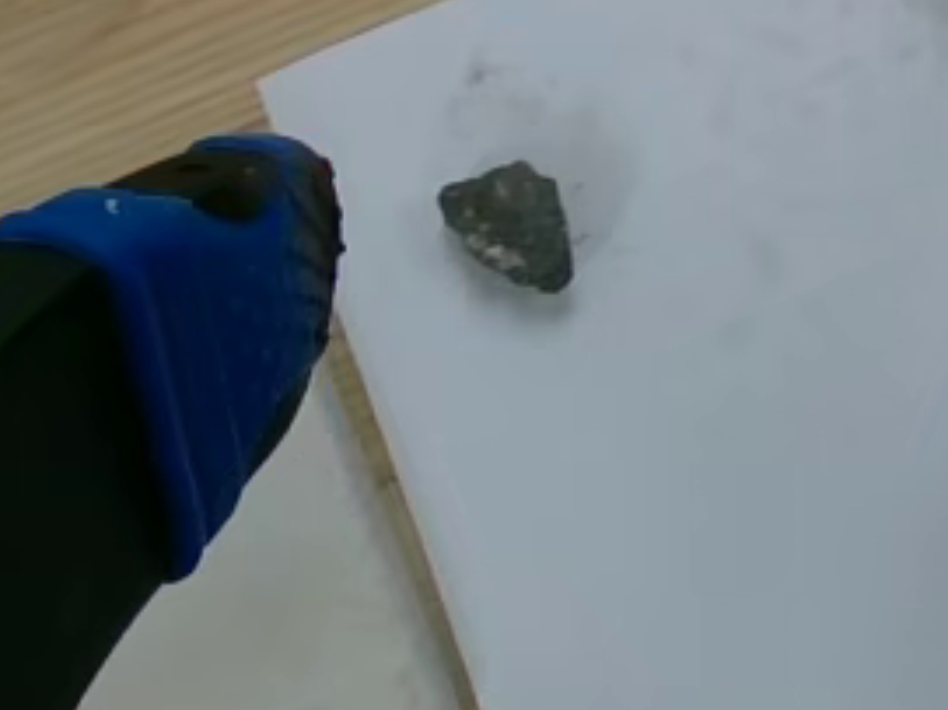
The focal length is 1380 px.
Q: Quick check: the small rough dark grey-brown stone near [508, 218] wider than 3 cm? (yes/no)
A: No.
